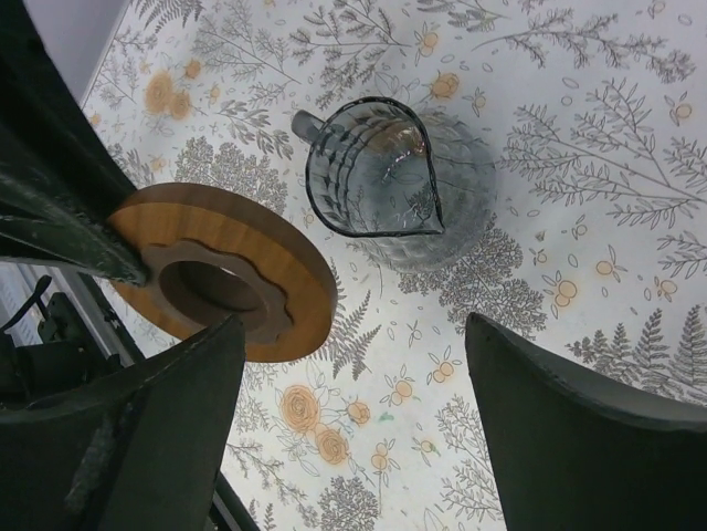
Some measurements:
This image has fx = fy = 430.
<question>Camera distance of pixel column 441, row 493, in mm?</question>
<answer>Depth: 303 millimetres.</answer>
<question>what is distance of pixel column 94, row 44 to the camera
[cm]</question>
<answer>The camera is 53.4 centimetres from pixel column 94, row 44.</answer>
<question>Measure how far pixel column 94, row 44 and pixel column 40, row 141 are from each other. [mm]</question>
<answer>Looks like 501 millimetres.</answer>
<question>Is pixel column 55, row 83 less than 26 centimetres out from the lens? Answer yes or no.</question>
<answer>yes</answer>
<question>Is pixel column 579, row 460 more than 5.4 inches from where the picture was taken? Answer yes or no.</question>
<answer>no</answer>
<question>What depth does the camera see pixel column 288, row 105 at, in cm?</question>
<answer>Approximately 37.8 centimetres.</answer>
